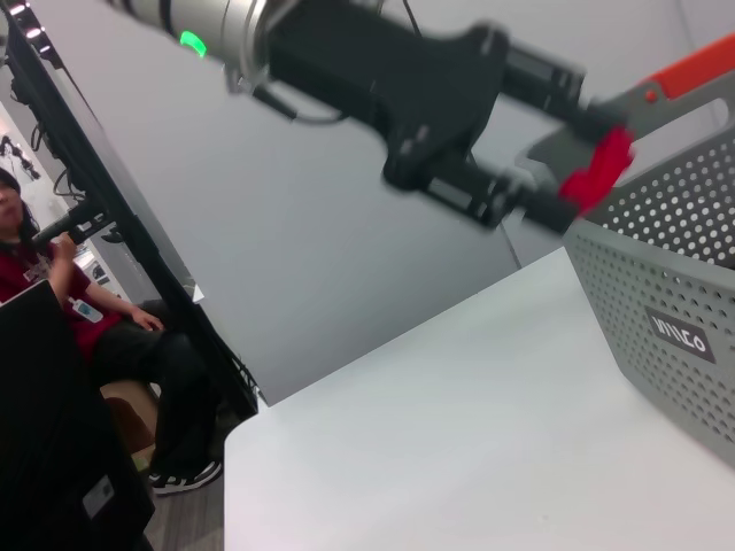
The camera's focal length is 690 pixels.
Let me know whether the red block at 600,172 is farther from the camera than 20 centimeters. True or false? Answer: True.
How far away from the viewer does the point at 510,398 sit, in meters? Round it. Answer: Approximately 0.59 meters.
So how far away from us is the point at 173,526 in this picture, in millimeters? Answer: Its depth is about 2217 millimeters.
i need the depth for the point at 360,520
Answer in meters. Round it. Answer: Around 0.54 meters.
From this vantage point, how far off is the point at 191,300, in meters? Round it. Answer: Depth: 1.30 meters.
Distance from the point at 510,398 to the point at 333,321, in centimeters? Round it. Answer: My estimate is 37 centimeters.
